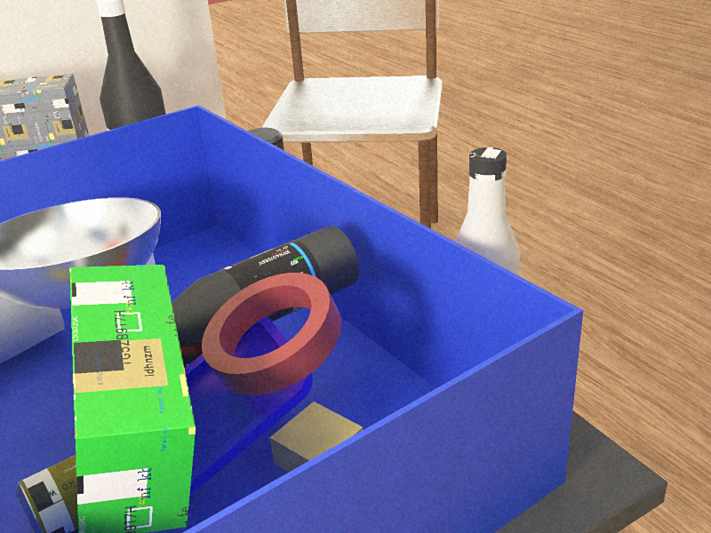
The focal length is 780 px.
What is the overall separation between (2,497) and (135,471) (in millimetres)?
269

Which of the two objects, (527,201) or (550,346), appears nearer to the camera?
(550,346)

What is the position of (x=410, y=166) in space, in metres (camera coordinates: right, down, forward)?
(0.196, -0.359, 2.791)

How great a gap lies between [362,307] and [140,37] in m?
0.611

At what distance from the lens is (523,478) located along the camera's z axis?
1.929 feet

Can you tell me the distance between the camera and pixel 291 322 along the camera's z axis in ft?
2.770

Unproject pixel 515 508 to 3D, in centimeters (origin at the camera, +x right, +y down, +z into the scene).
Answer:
(12.3, 18.7, 59.9)

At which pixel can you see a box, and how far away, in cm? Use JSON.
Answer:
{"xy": [129, 401], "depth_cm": 45.7}

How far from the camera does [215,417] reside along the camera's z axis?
60.4 centimetres

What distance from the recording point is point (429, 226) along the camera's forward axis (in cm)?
199.8

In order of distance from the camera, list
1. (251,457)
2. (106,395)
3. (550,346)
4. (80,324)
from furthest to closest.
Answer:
(251,457)
(550,346)
(80,324)
(106,395)

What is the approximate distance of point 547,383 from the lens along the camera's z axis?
1.817 feet

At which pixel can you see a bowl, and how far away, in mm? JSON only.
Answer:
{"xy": [72, 241], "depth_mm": 800}

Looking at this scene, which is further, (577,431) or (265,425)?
(577,431)

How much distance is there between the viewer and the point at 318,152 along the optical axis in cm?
295.6

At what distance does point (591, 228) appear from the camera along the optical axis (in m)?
2.325

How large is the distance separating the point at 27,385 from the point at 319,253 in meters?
0.336

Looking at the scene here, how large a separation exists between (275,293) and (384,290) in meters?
0.160

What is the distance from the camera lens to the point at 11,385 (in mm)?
782
